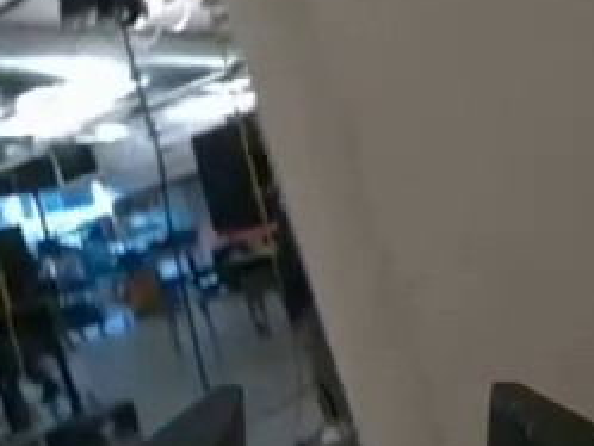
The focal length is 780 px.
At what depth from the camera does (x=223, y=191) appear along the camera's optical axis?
10.428 ft

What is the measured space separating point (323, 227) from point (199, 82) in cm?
510.1

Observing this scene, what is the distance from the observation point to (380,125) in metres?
0.169

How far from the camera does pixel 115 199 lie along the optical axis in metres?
5.052

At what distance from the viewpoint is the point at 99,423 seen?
4.811 meters

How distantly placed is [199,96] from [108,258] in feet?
3.987

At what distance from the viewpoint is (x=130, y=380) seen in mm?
4988

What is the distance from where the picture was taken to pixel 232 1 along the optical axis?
0.180 m

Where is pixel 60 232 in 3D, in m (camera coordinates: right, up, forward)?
(-1.514, -0.067, 4.984)

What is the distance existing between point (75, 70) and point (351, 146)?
515.1 cm

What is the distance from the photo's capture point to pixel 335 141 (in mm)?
171

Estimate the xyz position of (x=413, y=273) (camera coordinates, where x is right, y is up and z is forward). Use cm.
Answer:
(2.6, -1.1, 16.9)

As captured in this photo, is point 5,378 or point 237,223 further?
point 5,378

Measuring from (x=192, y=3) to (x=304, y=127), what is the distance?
16.695 feet

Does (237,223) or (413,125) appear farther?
(237,223)

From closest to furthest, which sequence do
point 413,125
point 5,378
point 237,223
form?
point 413,125
point 237,223
point 5,378

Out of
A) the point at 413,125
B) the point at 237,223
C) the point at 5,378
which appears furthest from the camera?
the point at 5,378

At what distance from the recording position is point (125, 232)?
5.032 metres

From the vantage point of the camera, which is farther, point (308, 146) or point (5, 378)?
point (5, 378)

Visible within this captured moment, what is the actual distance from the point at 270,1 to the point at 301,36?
11 mm

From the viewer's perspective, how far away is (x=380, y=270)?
171 mm

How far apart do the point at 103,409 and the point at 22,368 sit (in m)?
0.580

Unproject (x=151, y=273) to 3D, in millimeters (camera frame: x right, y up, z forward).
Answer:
(-948, -333, 5057)
